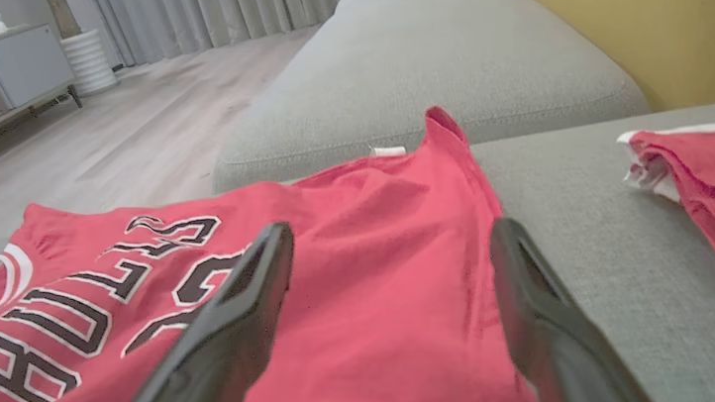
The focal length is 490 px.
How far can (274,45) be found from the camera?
324.2 centimetres

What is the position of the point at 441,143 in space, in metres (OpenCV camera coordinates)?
(0.061, -0.042, 0.352)

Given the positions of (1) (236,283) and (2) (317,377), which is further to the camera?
(2) (317,377)

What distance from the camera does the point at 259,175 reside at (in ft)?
1.972

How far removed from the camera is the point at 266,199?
1.064ft

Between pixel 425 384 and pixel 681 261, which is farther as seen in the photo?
pixel 681 261

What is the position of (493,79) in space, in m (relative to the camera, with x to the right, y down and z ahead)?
(0.166, -0.148, 0.584)

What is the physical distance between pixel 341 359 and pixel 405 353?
0.033m

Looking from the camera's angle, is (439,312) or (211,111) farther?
(211,111)

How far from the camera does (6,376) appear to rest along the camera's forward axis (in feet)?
0.784

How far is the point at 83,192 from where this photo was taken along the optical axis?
1636mm

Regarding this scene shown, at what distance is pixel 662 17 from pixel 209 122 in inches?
68.12

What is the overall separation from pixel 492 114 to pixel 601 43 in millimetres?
356

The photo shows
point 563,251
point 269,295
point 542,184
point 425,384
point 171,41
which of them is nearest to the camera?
point 269,295

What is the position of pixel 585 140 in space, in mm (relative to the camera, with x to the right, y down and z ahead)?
(178, -47, 368)

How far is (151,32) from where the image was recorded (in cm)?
371.9

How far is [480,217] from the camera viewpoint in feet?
0.879

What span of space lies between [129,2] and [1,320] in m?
3.987

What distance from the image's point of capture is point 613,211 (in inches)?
10.46

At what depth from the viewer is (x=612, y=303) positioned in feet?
0.687

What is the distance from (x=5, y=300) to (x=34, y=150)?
234.7 cm

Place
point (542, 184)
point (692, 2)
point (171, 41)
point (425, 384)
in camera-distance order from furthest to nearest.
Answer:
point (171, 41)
point (692, 2)
point (542, 184)
point (425, 384)

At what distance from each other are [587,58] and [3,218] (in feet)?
5.858
